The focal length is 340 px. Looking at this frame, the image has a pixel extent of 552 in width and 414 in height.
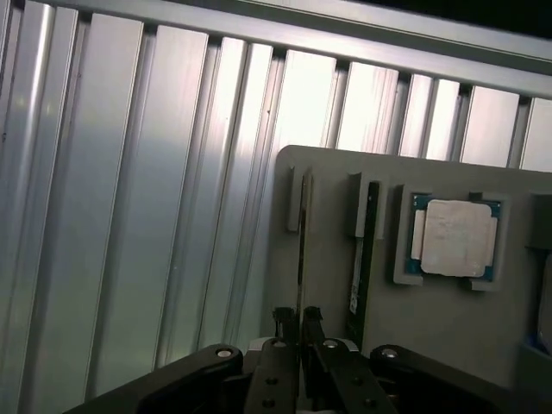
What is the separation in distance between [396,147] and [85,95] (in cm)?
19.4

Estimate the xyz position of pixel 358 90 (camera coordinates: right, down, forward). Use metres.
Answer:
(0.052, -0.075, 0.210)

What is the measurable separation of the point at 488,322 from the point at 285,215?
0.142 meters

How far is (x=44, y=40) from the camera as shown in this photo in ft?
0.666

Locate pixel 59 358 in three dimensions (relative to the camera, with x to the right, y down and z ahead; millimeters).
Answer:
(-132, 90, 205)

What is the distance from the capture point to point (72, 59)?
20.5cm

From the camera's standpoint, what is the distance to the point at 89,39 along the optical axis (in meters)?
0.203

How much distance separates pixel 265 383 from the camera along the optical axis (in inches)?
3.25

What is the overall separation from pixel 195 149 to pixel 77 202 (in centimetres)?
7.8

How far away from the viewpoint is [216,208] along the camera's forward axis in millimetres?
208

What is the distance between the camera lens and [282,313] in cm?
14.1

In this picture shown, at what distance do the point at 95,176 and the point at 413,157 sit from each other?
0.196 metres

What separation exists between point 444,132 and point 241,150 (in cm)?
12.8

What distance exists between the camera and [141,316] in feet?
0.678

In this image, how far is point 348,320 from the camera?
7.90 inches

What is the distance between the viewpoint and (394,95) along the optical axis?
0.695 ft

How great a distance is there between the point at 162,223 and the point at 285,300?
0.088m

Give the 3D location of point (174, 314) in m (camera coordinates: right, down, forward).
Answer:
(-0.062, 0.063, 0.208)
